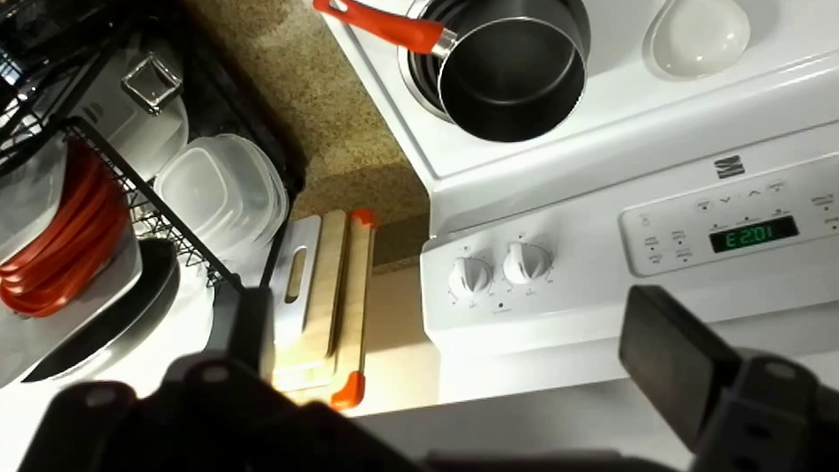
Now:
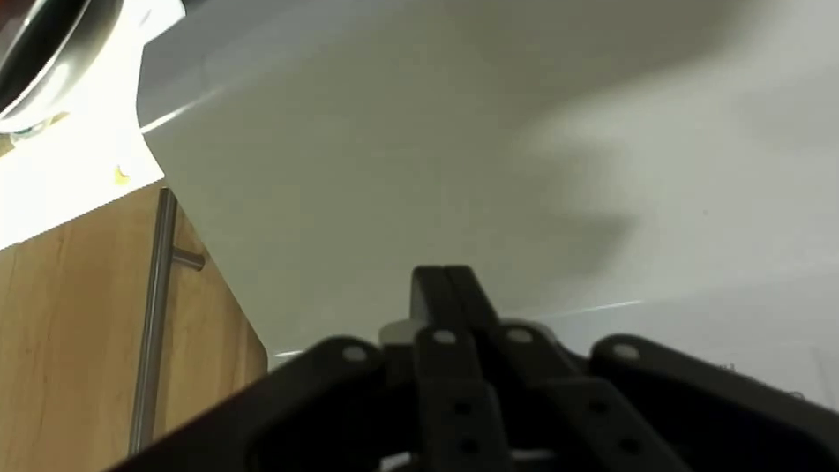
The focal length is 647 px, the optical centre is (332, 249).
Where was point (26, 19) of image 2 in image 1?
[95, 312]
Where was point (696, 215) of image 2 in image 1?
out of view
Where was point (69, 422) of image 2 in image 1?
out of view
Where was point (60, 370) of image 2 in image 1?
out of view
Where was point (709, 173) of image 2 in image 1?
out of view
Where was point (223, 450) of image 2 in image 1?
on the gripper
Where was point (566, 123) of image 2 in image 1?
out of view
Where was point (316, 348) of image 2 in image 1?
on the gripper
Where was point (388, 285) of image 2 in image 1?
out of view
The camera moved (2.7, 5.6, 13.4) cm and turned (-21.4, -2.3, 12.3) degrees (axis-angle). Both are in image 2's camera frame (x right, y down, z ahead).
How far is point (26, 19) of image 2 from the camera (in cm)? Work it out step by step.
Same point in image 1: (95, 312)
Lens distortion: small
Without the rotation = (95, 312) rotated by (21.4, 2.3, -12.3) degrees = (112, 116)
Parallax in y = 116 - 19 = 97 px
Pixels from centre = 116 - 249 = -133 px
Depth = (focal length · move down - pixels from centre · move ahead) / parallax = (647 · 5.6 - (-133) · 13.4) / 97 = (3623.2 - (-1782.2)) / 97 = 5405.4 / 97 = 55.7 cm
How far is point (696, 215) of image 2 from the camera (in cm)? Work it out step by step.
Same point in image 1: out of view, so can't triangulate
Estimated depth ≈ 20.9 cm
